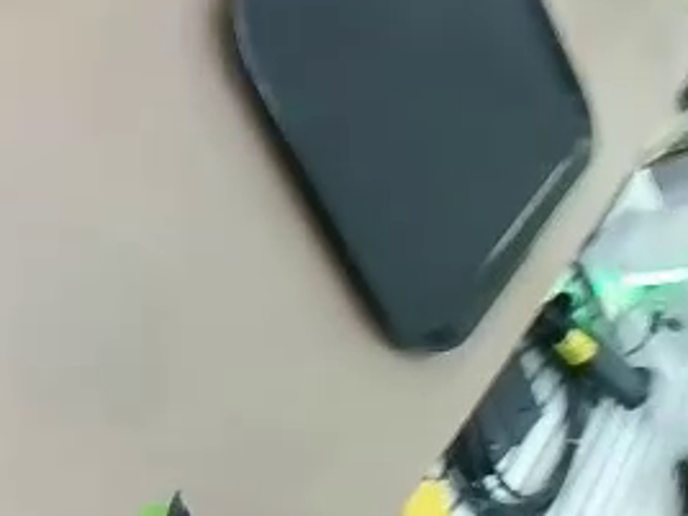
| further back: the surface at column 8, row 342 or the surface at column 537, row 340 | surface at column 537, row 340 |
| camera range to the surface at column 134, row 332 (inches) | 16 |
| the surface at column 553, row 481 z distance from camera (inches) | 35 |
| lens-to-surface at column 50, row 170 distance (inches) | 16 |
